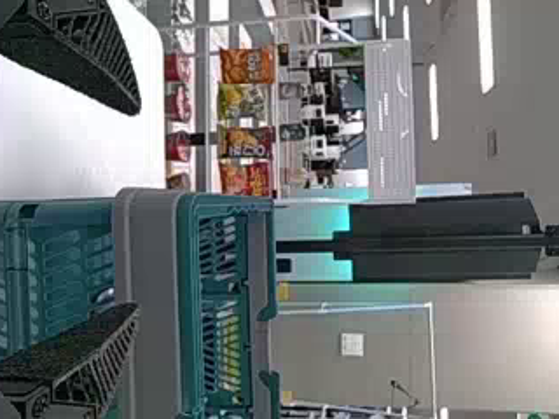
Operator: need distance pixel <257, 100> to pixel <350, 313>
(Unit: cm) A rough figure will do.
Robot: 132 centimeters
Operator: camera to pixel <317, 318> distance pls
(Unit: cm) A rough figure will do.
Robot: 223 centimeters
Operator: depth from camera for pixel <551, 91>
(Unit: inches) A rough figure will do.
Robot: 111 inches
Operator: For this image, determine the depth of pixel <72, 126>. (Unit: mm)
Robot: 513 millimeters
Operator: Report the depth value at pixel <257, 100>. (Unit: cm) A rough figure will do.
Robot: 161 centimeters
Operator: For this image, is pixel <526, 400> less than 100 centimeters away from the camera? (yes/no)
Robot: no
